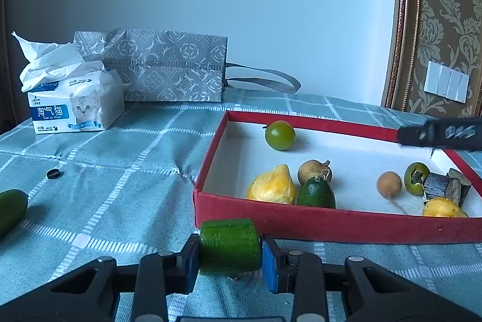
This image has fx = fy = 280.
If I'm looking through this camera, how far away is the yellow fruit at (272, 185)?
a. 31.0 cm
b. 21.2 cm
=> b. 21.2 cm
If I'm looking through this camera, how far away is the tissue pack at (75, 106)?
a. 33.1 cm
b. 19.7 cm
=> a. 33.1 cm
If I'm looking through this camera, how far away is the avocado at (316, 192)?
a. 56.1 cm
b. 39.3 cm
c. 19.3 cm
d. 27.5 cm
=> c. 19.3 cm
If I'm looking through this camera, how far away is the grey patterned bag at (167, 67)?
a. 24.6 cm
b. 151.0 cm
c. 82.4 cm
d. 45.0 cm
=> d. 45.0 cm
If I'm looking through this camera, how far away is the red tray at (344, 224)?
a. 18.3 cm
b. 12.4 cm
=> a. 18.3 cm
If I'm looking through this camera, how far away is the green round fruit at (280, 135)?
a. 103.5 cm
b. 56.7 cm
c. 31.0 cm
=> c. 31.0 cm
